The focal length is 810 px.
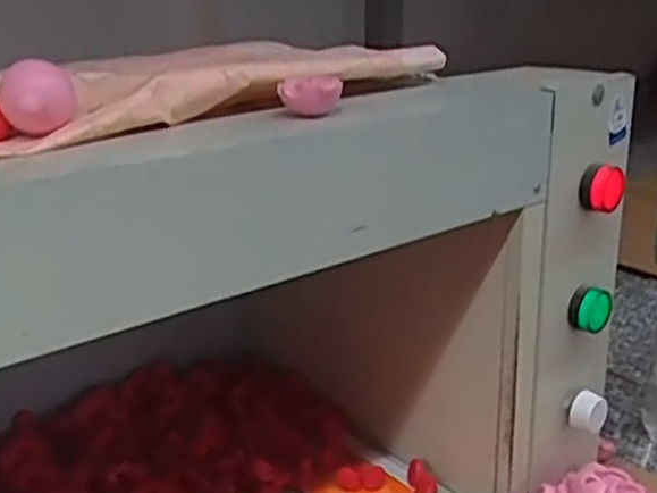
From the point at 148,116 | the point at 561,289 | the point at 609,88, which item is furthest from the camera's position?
the point at 561,289

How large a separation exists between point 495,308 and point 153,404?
0.264 meters

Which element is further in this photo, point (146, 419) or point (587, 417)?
point (146, 419)

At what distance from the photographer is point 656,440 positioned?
606 millimetres

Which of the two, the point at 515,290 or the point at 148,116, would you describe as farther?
the point at 515,290

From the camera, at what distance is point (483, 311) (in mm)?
502

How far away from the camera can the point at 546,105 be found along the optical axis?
42.1 centimetres

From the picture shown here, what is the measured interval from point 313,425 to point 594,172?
276mm

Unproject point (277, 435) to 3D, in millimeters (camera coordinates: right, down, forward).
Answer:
(-37, 136, 586)

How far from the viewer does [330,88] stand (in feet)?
1.141

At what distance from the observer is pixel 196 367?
635 mm

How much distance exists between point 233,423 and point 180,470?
72mm

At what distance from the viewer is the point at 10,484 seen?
0.520 metres

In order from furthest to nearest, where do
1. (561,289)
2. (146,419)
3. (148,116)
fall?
(146,419) → (561,289) → (148,116)

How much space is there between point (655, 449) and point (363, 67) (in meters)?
0.381

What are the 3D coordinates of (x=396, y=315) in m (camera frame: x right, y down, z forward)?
(0.047, 0.047, 0.555)

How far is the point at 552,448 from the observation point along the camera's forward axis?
546 millimetres

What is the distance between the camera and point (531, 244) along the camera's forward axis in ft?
1.442

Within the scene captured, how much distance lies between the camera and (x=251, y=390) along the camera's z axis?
620 mm

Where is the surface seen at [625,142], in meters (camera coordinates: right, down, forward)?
(0.175, -0.061, 0.473)

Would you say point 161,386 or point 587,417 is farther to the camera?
point 161,386

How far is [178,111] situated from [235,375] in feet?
1.059

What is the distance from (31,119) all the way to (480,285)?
11.01 inches
